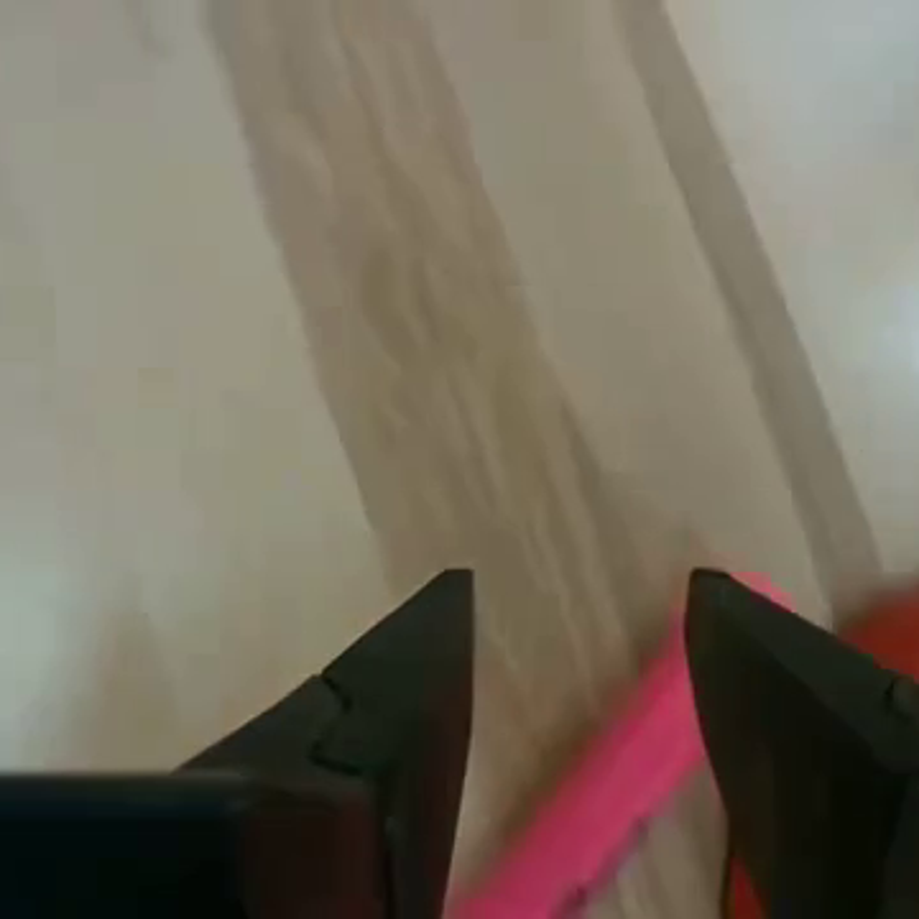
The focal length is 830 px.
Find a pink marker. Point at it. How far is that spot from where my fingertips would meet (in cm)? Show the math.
Where the fingertips would meet: at (587, 611), depth ≈ 11.0 cm
Pink marker: at (626, 777), depth ≈ 16.0 cm
Ahead = object depth - fingertip depth = 16.0 - 11.0 = 5.0 cm
Right of the fingertips ≈ 1.2 cm
Down from the fingertips ≈ 4.1 cm
Distance = √(ahead² + right² + down²) = √(5.0² + 1.2² + 4.1²) = 6.6 cm
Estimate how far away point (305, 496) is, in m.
0.16
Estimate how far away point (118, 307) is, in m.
0.16
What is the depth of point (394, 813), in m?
0.06
